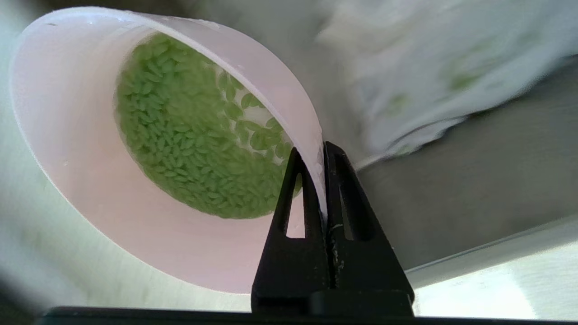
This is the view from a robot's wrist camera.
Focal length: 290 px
Measure the bowl @ (149, 149) to the spot at (448, 127), straight line.
Answer: ~13.8 in
How far is the spot at (421, 102) located from the spot at (360, 115)?
Answer: ~3.1 in
Camera-wise, the spot at (15, 208) or the bowl @ (149, 149), which is closer?
Answer: The bowl @ (149, 149)
What's the depth of the spot at (540, 76) in this frame?
Answer: ~12.8 in
